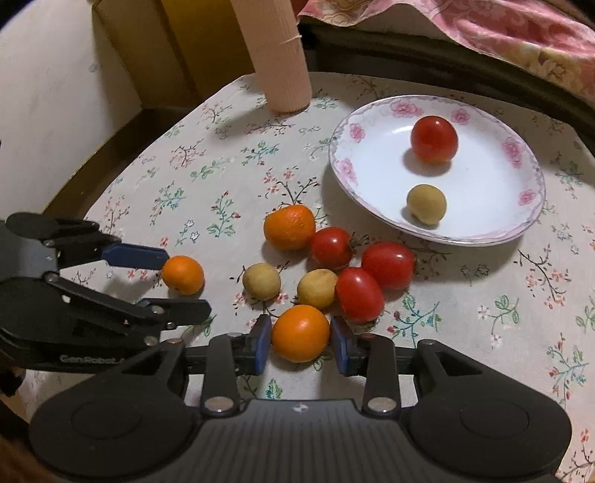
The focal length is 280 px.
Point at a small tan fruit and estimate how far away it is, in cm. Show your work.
Pixel: (261, 279)
Endpoints: (254, 264), (269, 299)
Span in the image = sqrt((269 - 254)**2 + (299 - 264)**2) = 38 px
Physical span ~ 2.5 cm
Distance = focal length * physical span / span in the image = 280 * 2.5 / 38 = 18.4 cm
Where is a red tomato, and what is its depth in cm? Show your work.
Pixel: (360, 295)
Endpoints: (349, 267), (370, 320)
Span in the image = sqrt((370 - 349)**2 + (320 - 267)**2) = 57 px
Physical span ~ 3.4 cm
Distance = focal length * physical span / span in the image = 280 * 3.4 / 57 = 16.7 cm
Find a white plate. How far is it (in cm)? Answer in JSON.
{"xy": [492, 185], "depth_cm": 18.7}
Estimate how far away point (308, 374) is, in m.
0.159
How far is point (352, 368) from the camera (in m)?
0.097
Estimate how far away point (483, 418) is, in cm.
4.4
